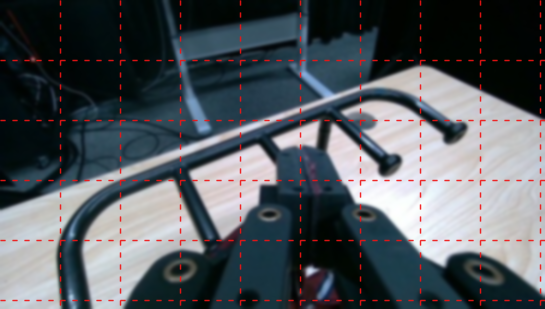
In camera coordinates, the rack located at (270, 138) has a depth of 14.2 cm.
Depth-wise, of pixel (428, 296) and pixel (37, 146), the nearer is pixel (428, 296).
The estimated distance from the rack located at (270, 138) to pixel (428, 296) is 10.4 cm.
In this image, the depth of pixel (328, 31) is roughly 212.2 cm.
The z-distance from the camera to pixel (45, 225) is 32.9 cm.
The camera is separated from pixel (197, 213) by 10.3 cm.
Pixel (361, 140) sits 14.1 cm from the camera.
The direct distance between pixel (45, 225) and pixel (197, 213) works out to 33.8 cm.
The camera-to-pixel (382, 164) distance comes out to 13.1 cm.
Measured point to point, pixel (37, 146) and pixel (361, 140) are 151.0 cm apart.
